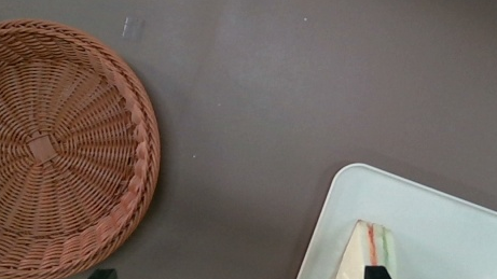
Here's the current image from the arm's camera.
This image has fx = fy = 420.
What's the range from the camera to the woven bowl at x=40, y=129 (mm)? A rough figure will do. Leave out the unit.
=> 510
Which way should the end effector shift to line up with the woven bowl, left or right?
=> left
